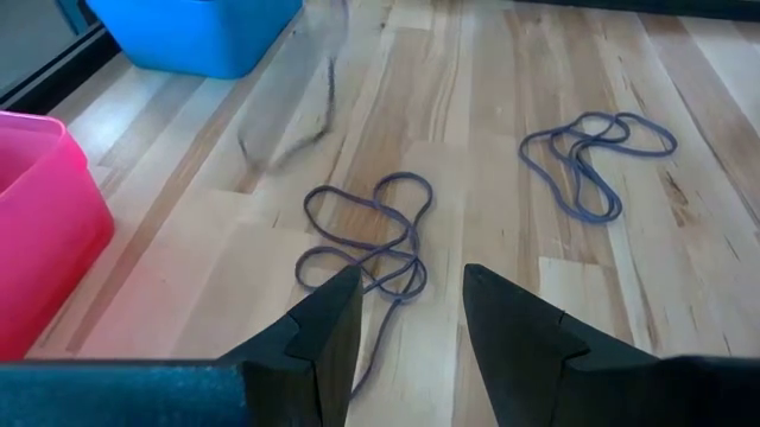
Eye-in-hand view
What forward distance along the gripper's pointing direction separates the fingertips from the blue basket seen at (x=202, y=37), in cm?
22.3
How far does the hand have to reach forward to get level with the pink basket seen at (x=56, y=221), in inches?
2.9
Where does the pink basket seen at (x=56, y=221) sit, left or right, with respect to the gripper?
left
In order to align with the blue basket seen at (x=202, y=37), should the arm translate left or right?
left
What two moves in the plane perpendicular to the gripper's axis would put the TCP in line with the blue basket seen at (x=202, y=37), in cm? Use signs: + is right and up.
-14.8, 8.5
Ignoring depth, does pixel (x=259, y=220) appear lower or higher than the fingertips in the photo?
higher
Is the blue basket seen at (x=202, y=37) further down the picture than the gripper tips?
no
